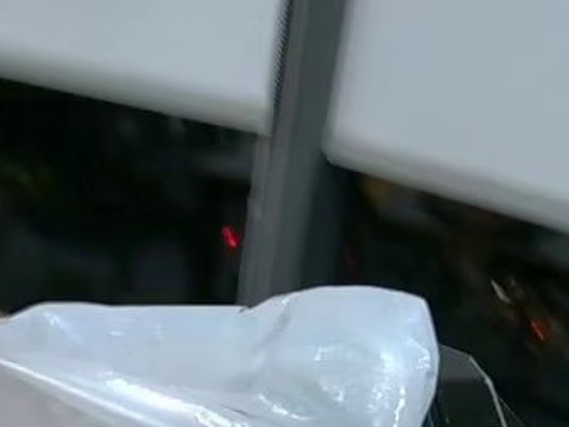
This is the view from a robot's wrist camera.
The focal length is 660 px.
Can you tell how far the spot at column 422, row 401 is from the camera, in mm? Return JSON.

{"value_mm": 69}

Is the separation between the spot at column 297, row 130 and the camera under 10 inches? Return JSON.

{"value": false}

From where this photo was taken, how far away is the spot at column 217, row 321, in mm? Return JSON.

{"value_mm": 92}

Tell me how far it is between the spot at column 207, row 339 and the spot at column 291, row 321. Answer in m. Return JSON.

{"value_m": 0.012}

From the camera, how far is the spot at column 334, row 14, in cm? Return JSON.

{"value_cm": 76.9}

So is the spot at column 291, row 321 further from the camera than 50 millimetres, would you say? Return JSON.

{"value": true}

